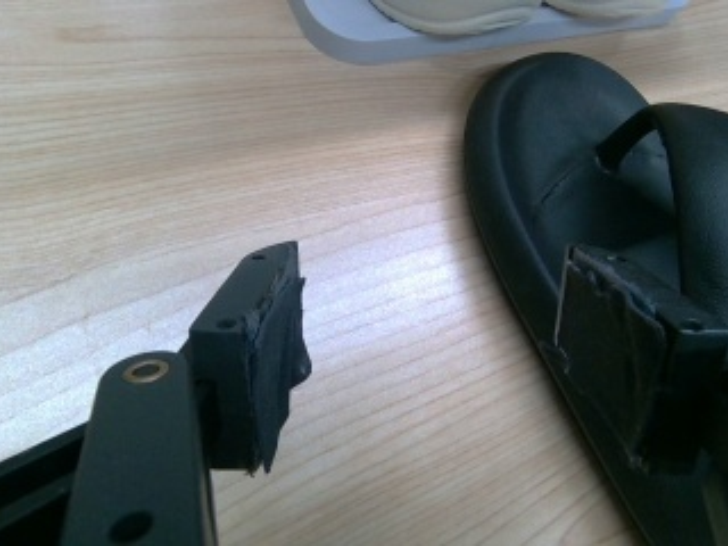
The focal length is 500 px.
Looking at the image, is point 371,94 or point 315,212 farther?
point 371,94

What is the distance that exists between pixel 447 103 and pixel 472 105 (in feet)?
0.057

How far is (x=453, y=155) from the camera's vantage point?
0.670 feet

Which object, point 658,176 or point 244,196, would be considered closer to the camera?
point 244,196

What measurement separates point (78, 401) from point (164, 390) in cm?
8.9

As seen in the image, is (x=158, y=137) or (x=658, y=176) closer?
(x=158, y=137)

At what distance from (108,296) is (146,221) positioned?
0.089 ft

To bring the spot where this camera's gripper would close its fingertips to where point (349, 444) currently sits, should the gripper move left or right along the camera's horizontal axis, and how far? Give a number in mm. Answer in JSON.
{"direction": "left", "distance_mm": 18}

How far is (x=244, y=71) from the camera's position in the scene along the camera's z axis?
0.634 ft

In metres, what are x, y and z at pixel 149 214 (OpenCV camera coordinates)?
(-0.069, -0.019, 0.161)

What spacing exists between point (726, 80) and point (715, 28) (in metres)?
0.046

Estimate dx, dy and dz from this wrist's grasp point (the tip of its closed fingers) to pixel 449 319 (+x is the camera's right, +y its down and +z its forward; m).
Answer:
(0.016, 0.015, 0.063)

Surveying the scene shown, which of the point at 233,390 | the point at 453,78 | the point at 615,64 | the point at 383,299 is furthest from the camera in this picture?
the point at 615,64

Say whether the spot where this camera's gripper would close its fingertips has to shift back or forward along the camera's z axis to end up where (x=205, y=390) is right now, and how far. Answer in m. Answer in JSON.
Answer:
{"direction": "back", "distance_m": 0.038}

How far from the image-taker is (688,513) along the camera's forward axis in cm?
13.1

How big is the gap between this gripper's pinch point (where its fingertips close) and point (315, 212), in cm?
7.7

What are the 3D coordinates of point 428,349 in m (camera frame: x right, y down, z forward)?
(0.022, 0.026, 0.168)

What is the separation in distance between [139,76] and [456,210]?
4.99 inches

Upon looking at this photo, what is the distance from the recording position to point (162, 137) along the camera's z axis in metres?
0.173

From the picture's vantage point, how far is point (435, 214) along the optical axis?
0.190 m

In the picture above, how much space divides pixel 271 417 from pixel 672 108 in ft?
0.583

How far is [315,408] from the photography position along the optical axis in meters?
0.151

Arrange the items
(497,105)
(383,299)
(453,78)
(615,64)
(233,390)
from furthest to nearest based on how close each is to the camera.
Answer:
(615,64) → (453,78) → (497,105) → (383,299) → (233,390)

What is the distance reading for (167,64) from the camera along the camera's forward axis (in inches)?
7.30

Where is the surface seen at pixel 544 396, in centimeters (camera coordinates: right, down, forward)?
(6.4, 4.4, 17.2)

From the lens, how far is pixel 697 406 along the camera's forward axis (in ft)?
0.239

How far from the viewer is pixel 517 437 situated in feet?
0.538
